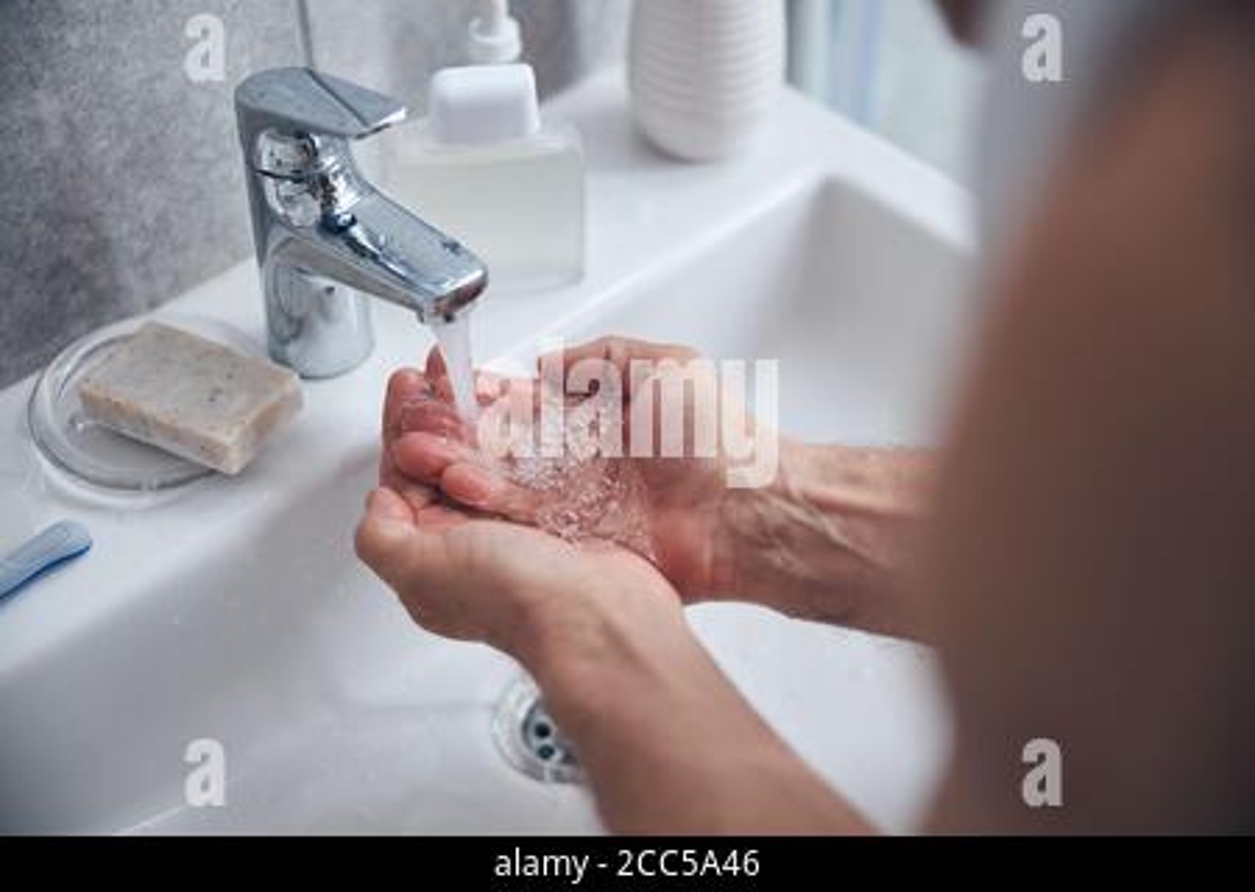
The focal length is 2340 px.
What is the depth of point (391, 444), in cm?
105.2
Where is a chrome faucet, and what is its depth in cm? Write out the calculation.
Pixel: (336, 224)
Opposite edges: (280, 71), (372, 349)
Size in the image = √((372 − 280)² + (349 − 71)²) = 293 px
Real size ≈ 12.5 cm
Depth = focal length × real size / size in the image = 2340 × 12.5 / 293 = 99.8 cm
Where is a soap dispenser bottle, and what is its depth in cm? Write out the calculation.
Pixel: (497, 177)
Opposite edges: (436, 73), (561, 285)
Size in the image = √((561 − 436)² + (285 − 73)²) = 246 px
Real size ≈ 11.6 cm
Depth = focal length × real size / size in the image = 2340 × 11.6 / 246 = 110.3 cm
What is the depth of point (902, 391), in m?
1.237
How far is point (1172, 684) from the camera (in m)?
0.781
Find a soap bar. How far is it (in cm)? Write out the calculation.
Pixel: (191, 397)
Opposite edges: (85, 377), (294, 413)
Size in the image = √((294 − 85)² + (413 − 377)²) = 212 px
Real size ≈ 9.4 cm
Depth = focal length × real size / size in the image = 2340 × 9.4 / 212 = 103.8 cm
